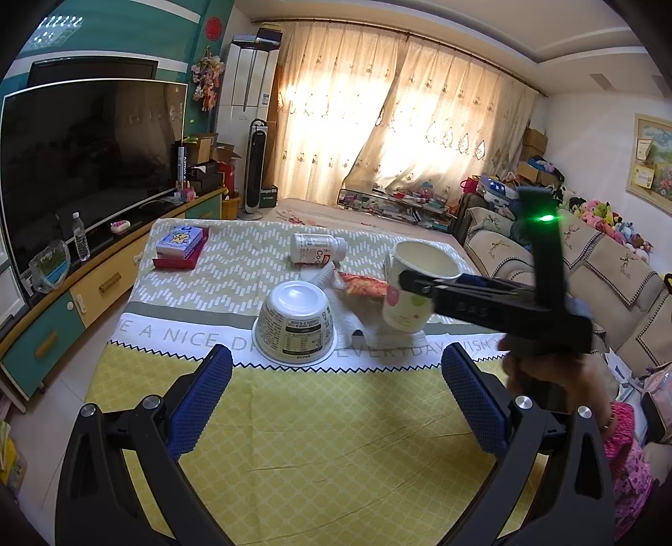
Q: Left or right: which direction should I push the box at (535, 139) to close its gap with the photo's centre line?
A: left
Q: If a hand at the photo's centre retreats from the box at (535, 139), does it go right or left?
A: left
